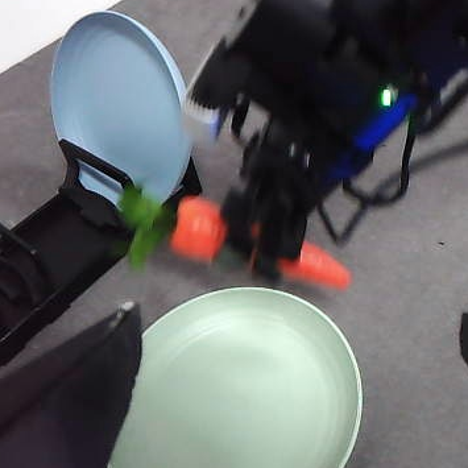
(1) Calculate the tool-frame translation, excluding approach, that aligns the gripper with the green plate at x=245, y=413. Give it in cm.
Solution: Left by 4.6 cm, then down by 25.1 cm.
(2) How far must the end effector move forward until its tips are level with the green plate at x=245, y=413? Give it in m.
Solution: 0.269 m.
